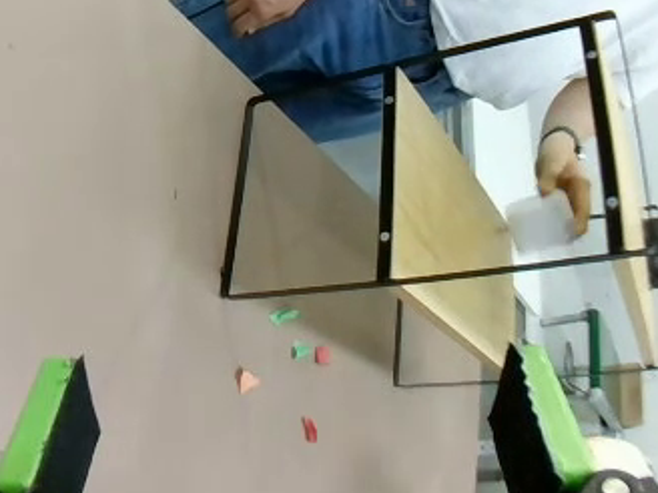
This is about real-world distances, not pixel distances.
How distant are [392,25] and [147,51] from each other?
15.36 inches

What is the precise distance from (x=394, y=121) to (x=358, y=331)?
33.4 cm

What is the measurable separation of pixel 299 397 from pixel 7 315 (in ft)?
1.221

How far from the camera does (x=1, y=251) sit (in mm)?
425

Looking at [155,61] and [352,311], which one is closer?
[155,61]

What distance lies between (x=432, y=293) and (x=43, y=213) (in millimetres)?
345

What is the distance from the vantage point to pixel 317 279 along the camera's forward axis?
0.791 meters

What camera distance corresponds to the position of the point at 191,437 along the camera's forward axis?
57.6 cm

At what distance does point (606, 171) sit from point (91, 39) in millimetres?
398

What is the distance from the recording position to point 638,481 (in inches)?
3.87

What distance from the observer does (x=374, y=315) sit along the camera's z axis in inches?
36.05

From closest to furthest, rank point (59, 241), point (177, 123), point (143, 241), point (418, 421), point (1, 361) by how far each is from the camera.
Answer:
point (1, 361)
point (59, 241)
point (143, 241)
point (177, 123)
point (418, 421)

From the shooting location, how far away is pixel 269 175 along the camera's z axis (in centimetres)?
72.8

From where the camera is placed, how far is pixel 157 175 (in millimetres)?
573

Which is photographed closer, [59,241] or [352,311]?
[59,241]

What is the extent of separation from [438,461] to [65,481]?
103.1 cm

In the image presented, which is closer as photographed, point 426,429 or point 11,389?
point 11,389

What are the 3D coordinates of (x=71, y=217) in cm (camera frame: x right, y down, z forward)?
(-17.8, -1.8, 48.2)

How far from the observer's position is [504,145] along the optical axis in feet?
5.678

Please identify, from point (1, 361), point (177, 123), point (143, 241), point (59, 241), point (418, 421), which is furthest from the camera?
point (418, 421)

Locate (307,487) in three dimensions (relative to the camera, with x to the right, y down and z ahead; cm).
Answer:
(-1.7, 25.2, 73.3)

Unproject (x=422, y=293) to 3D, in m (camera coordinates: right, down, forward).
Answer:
(0.081, 0.041, 0.623)

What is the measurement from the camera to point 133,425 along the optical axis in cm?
51.7
